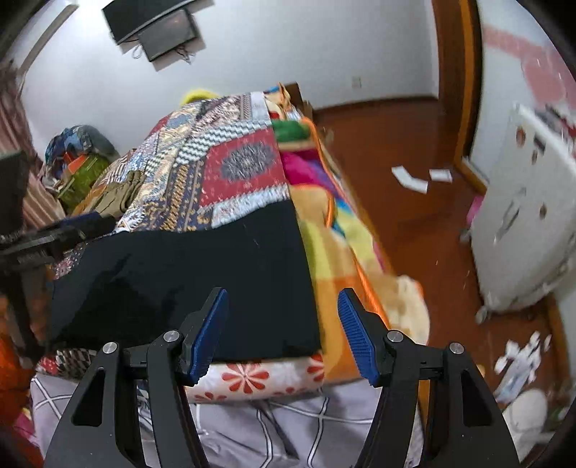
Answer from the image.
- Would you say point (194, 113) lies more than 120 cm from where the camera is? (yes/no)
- No
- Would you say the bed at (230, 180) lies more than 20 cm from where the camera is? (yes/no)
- Yes
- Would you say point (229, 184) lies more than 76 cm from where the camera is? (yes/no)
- No
